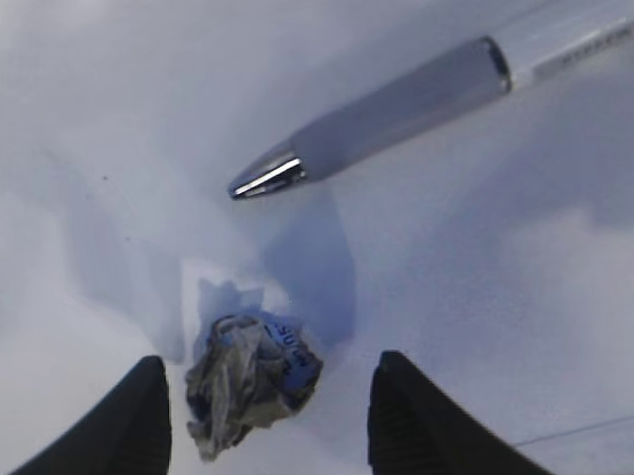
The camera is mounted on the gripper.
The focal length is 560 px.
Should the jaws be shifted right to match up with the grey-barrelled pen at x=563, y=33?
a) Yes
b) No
a)
